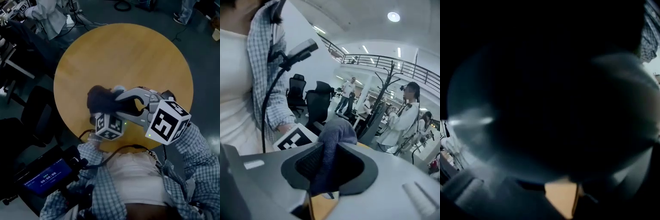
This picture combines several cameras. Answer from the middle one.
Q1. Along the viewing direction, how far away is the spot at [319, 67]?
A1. Approximately 2.19 m.

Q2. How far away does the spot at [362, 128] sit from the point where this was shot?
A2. Approximately 0.92 m.

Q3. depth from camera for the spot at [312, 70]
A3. Approximately 2.10 m.

